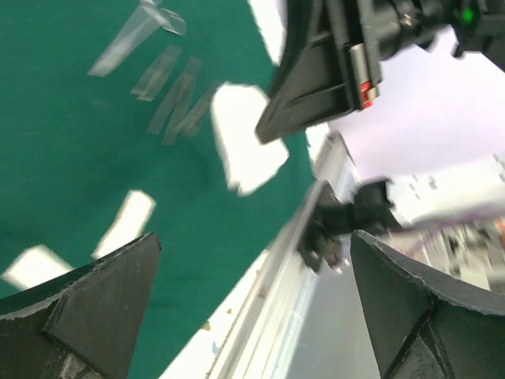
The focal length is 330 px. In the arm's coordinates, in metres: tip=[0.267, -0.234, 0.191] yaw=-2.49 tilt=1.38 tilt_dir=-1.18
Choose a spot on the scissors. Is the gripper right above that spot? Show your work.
Scissors: at (147, 18)
Going straight down, the gripper lands at: (69, 268)
Gap right in the image ≈ 0.018 m
Gap up in the image ≈ 0.281 m
Image right, in the arm's axes = (cos(yaw), sin(yaw)) = (cos(-2.49), sin(-2.49)) = (-0.795, -0.606)
Image up, in the arm's axes = (-sin(yaw), cos(yaw)) = (0.606, -0.795)
Move = gap right × image right + gap up × image up = 0.018 × (-0.795, -0.606) + 0.281 × (0.606, -0.795) = (0.156, -0.234) m
Target = tip + move = (0.267, -0.234) + (0.156, -0.234) = (0.423, -0.468) m
Distance to move = √(0.156² + (-0.234)²) = 0.281 m
Lined up (within 0.02 m)? 0.281 ≥ 0.02, so no
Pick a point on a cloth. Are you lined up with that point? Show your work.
Cloth: at (77, 149)
Going straight down, the gripper lands at: (69, 268)
Gap right in the image ≈ -0.017 m (as if seen from straight overhead; perspective puts the point's pixel right of the landing spot)
Gap up in the image ≈ 0.096 m
Image right, in the arm's axes = (cos(yaw), sin(yaw)) = (cos(-2.49), sin(-2.49)) = (-0.795, -0.606)
Image up, in the arm's axes = (-sin(yaw), cos(yaw)) = (0.606, -0.795)
Move = gap right × image right + gap up × image up = -0.017 × (-0.795, -0.606) + 0.096 × (0.606, -0.795) = (0.072, -0.066) m
Target = tip + move = (0.267, -0.234) + (0.072, -0.066) = (0.339, -0.300) m
Distance to move = √(0.072² + (-0.066)²) = 0.098 m
Lined up (within 0.02 m)? 0.098 ≥ 0.02, so no
